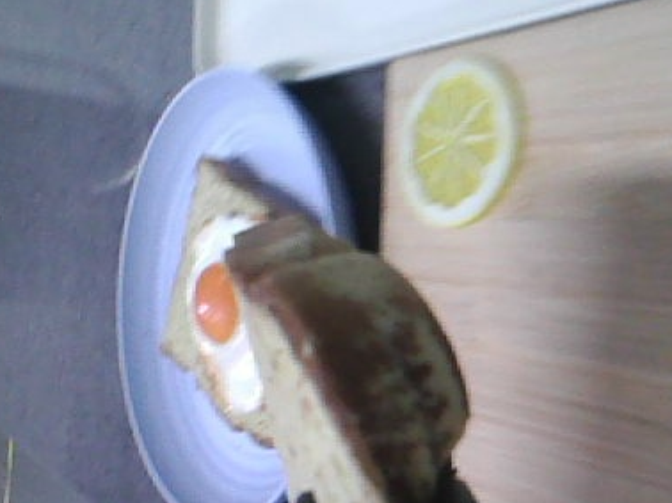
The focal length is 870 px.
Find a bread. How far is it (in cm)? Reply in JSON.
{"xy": [365, 391], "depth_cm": 10.0}
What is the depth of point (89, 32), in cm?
66.0
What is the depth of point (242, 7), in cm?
46.8
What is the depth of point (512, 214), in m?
0.282
